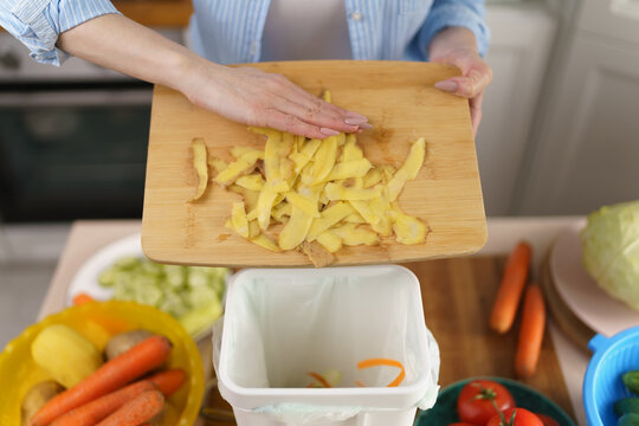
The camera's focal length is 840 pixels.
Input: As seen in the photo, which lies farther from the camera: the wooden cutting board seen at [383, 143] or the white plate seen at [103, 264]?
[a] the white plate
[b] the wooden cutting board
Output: a
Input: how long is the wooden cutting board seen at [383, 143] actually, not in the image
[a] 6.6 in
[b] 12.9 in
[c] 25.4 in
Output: b
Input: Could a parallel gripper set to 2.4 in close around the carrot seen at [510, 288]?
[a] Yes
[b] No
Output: a
